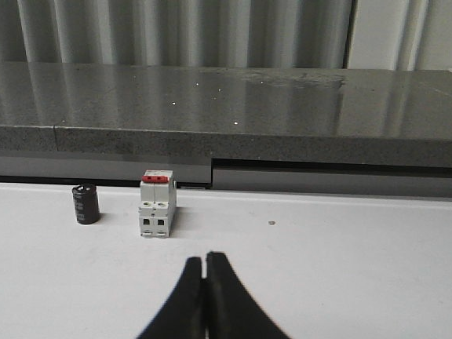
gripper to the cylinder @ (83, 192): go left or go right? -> left
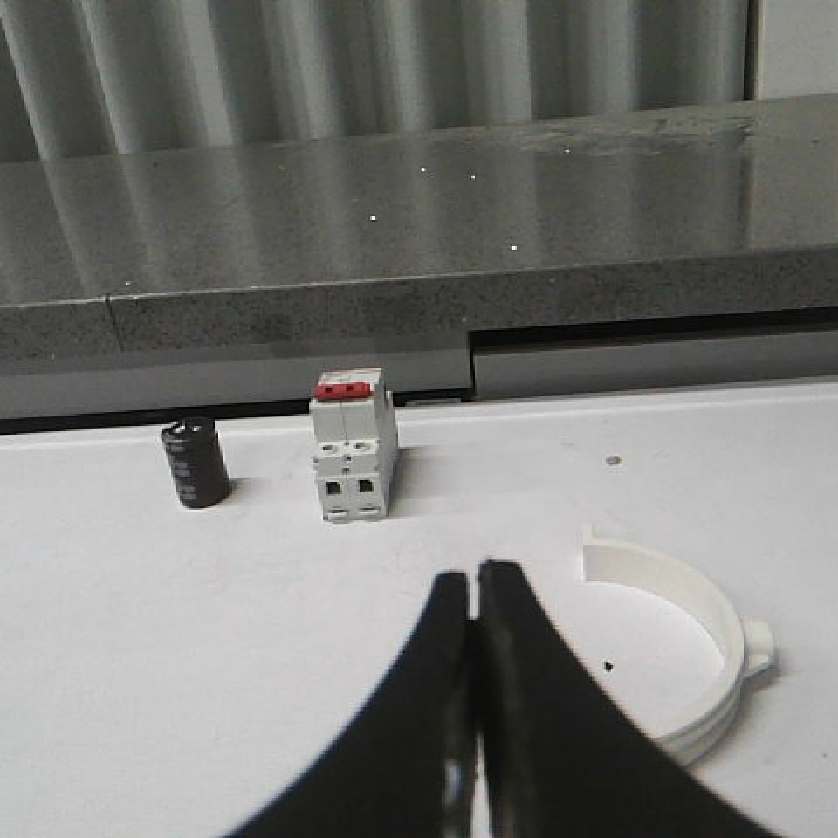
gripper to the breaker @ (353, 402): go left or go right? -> left
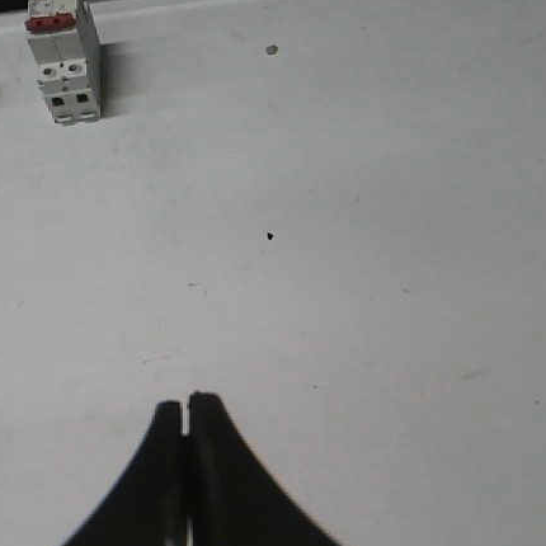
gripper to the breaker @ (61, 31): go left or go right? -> left
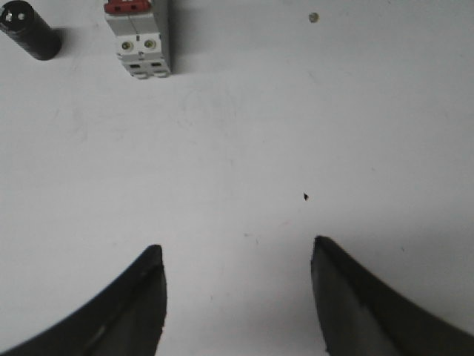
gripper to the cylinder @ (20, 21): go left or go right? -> left
